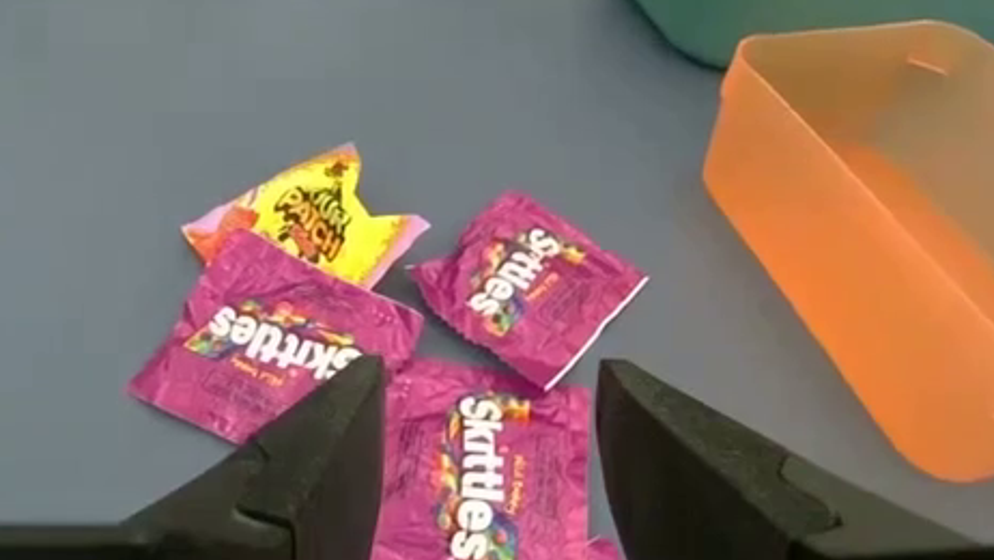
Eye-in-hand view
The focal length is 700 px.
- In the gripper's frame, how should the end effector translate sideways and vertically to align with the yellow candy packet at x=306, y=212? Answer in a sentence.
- It's 2.4 inches left and 0.9 inches down.
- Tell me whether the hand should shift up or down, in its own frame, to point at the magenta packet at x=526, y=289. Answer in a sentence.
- You'd move down.
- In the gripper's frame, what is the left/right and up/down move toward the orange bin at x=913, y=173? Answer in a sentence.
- It's 8.8 inches right and 0.9 inches down in the gripper's frame.
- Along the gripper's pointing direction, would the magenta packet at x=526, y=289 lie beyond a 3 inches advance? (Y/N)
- Y
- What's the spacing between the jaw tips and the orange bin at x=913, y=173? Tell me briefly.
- My estimate: 12.9 inches.
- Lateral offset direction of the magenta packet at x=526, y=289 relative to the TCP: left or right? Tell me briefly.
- My answer: right.
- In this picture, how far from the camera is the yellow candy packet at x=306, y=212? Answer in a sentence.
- It's 10.9 inches away.
